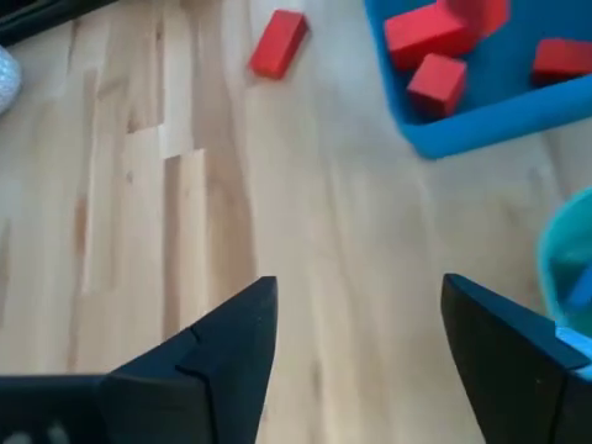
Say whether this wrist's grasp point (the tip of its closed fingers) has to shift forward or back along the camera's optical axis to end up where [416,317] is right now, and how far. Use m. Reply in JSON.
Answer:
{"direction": "forward", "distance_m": 0.158}

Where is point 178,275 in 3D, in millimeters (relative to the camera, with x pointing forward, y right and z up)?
(344, -98, -45)

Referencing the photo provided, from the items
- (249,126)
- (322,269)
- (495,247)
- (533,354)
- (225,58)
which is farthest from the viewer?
(225,58)

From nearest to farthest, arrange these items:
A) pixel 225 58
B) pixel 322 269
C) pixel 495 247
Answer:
pixel 495 247, pixel 322 269, pixel 225 58

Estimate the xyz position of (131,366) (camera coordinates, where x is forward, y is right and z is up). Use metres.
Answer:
(0.064, -0.026, -0.023)

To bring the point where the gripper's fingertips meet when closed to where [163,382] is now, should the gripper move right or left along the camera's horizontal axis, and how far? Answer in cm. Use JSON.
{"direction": "left", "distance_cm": 3.5}

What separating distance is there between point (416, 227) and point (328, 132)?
0.353ft

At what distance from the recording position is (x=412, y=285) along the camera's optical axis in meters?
0.272

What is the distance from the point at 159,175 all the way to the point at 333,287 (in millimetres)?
199

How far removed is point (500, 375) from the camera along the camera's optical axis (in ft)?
0.240

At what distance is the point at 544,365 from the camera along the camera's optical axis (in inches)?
2.34

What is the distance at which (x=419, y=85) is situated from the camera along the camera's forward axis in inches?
10.86

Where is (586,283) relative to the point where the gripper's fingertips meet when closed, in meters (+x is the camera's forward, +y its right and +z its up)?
(0.100, 0.142, -0.015)

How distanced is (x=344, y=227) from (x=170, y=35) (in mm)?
290

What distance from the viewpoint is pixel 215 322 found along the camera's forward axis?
7.9 cm

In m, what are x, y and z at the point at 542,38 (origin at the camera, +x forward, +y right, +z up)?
(0.283, 0.183, 0.136)

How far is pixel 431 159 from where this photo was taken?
0.290 meters

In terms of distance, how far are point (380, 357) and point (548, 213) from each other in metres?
0.148

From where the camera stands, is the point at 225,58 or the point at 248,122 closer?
the point at 248,122

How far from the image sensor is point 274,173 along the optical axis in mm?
336

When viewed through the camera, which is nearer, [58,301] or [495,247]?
[495,247]

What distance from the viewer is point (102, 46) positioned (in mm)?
462

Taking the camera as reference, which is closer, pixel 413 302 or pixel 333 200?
pixel 413 302

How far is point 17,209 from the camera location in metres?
0.439

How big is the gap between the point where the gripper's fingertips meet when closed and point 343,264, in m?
0.187

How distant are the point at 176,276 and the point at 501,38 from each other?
1.053 ft

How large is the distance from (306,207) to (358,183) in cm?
4.5
